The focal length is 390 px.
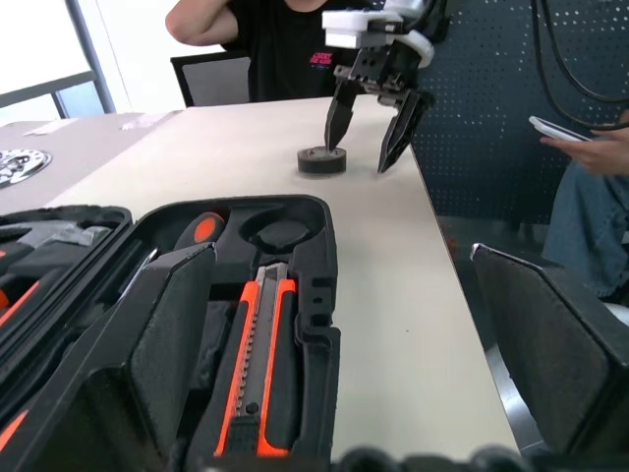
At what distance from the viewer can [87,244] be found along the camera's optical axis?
272 millimetres

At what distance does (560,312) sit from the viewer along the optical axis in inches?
2.68

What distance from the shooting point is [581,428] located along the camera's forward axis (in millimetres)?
64

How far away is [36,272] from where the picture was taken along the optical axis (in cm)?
24.5

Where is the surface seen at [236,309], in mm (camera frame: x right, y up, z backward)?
(-41, -38, -209)

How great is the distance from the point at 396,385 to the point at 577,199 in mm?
917

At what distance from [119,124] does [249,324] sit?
67.3cm

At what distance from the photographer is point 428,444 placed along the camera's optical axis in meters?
0.15

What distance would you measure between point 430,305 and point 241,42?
0.86 m

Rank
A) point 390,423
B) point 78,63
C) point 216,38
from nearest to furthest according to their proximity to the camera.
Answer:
point 390,423 → point 216,38 → point 78,63

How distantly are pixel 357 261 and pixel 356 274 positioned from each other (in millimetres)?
16

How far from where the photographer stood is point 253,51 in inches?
34.65

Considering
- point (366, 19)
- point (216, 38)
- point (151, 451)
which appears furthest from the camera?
point (216, 38)

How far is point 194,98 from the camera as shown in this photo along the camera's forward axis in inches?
44.83

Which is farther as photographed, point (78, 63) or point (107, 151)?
point (78, 63)

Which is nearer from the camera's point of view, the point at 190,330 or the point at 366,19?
the point at 190,330

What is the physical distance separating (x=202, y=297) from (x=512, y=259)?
2.81 inches

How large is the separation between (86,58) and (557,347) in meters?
1.61

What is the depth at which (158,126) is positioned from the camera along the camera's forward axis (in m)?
0.67

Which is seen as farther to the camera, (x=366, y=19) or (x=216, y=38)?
(x=216, y=38)

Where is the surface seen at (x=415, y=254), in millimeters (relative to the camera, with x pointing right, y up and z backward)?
(69, -11, -265)

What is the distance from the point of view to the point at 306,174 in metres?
0.41

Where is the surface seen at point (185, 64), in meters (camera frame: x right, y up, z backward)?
(-0.359, 0.488, -1.089)
